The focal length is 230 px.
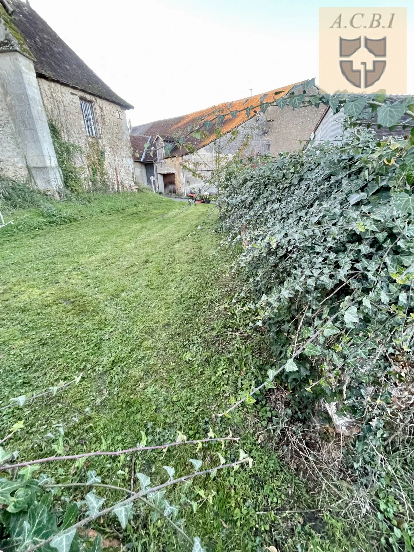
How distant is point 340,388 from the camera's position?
118 cm

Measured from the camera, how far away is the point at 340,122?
5.79 feet

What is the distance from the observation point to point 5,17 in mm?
6645

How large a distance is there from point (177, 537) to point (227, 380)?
853 mm

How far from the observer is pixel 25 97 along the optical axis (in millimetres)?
6852

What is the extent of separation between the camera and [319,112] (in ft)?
42.7

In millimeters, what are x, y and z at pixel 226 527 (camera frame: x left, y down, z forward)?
(-95, 1225, 1113)

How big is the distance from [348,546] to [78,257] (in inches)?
189

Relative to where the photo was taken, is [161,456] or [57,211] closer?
[161,456]

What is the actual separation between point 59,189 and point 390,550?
1026 cm

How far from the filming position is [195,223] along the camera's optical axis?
6.10m

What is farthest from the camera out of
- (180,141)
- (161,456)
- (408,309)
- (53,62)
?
(53,62)

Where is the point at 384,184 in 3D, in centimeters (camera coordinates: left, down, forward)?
(-95, -49, 122)

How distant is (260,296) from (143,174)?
20.2m

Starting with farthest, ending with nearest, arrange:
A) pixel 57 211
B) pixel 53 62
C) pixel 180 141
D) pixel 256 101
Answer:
pixel 256 101, pixel 53 62, pixel 57 211, pixel 180 141

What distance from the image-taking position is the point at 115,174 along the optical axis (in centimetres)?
1121

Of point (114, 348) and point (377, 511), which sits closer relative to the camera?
point (377, 511)

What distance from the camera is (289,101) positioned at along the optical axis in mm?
1326

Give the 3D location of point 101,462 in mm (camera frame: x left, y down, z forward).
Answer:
(614, 1086, 1328)

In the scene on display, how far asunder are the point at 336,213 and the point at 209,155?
1472 cm

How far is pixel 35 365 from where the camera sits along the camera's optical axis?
1.98 metres

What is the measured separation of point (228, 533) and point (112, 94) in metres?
14.8
